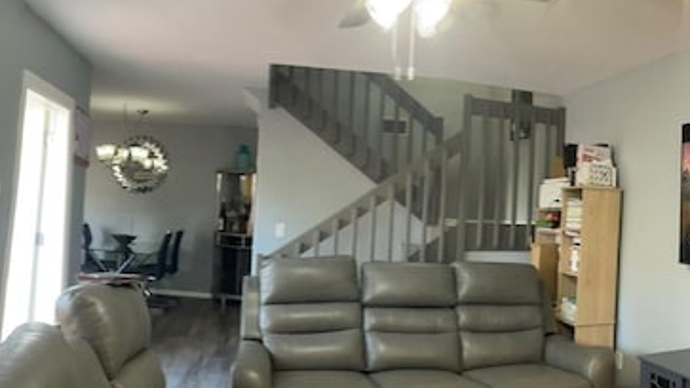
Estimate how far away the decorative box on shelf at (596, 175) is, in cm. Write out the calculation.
Edge pixels: (575, 174), (617, 174)
Real span ≈ 28.2 cm
Span in pixels = 617 - 575 = 42 px
Focal length ≈ 570 px
Depth = focal length × real span / span in pixels = 570 × 28.2 / 42 = 382.7 cm
